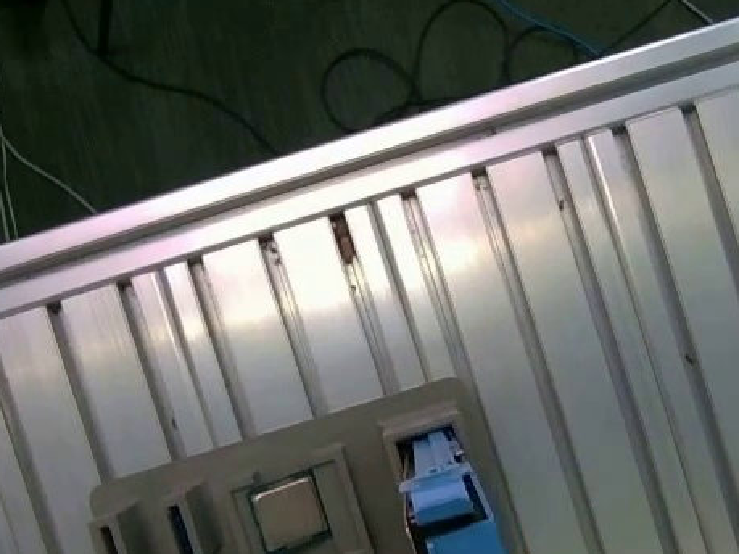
From this vantage point, how far off is the processor chip at pixel x=292, y=514? Round it.
around 33 cm
Before I do anything, I need to know how wide the processor chip at pixel x=292, y=514 is. Round it.
around 3 cm
